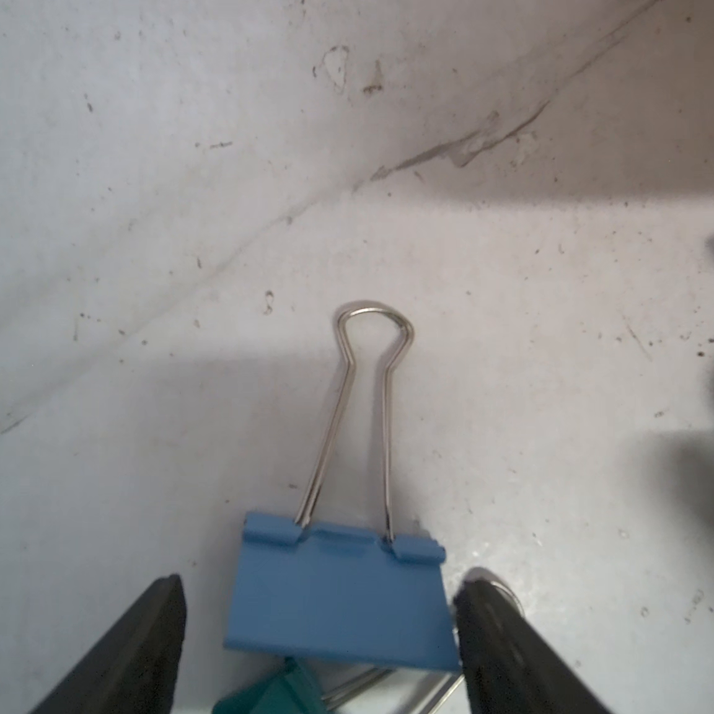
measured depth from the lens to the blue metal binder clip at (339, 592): 96 millimeters
